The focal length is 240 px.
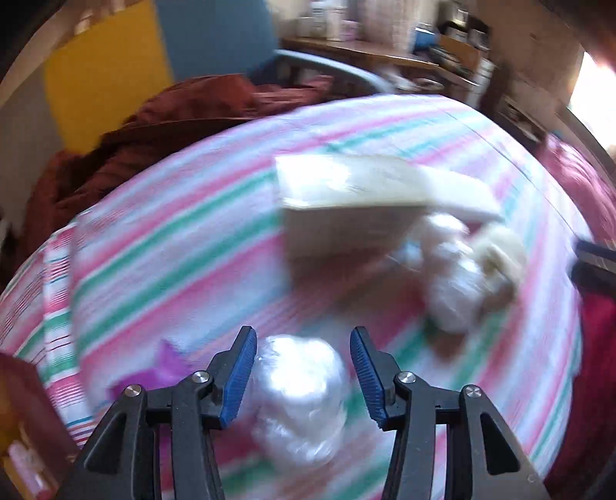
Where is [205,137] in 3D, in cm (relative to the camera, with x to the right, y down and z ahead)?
(-13.5, -18.1, 27.1)

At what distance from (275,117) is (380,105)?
0.594ft

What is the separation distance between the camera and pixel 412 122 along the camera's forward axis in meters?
0.282

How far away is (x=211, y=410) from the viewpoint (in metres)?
0.062

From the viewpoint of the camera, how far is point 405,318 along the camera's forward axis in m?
0.143

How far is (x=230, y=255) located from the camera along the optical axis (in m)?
0.161

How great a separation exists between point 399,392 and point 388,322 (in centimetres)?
7.4

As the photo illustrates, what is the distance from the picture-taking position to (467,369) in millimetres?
123

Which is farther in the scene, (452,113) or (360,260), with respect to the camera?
(452,113)

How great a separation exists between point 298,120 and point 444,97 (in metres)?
0.450

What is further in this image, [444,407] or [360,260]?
[360,260]

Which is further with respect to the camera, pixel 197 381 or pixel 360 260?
pixel 360 260

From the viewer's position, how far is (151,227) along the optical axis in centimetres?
17.2

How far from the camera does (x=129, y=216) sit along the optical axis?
17.9 cm

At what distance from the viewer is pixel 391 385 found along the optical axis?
7.2cm

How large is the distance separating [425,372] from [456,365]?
0.026m

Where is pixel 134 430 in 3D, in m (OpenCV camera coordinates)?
(-0.050, 0.047, 0.044)

